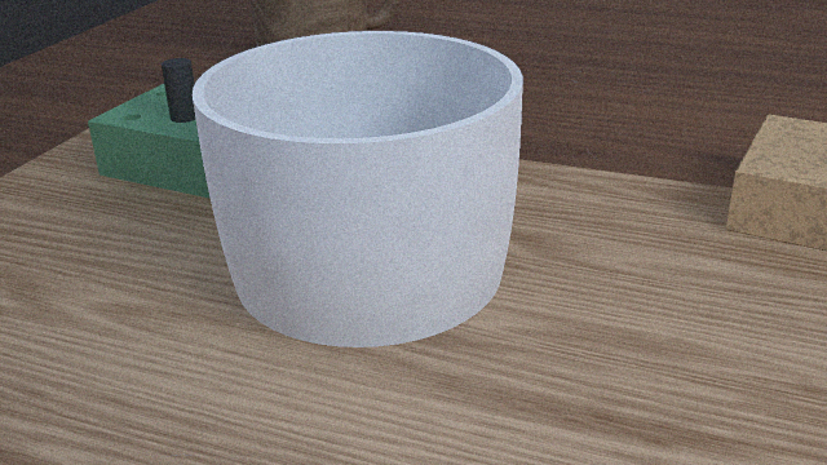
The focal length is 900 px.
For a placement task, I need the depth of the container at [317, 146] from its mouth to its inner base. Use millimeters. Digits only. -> 77
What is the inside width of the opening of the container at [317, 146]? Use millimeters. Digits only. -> 108
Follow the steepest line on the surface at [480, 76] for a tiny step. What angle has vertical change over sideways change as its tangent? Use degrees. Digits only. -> 90
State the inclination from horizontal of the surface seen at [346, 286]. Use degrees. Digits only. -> 85
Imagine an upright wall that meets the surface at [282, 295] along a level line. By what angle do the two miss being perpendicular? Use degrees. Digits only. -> 83
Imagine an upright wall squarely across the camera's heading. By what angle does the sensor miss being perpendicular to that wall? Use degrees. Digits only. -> 61
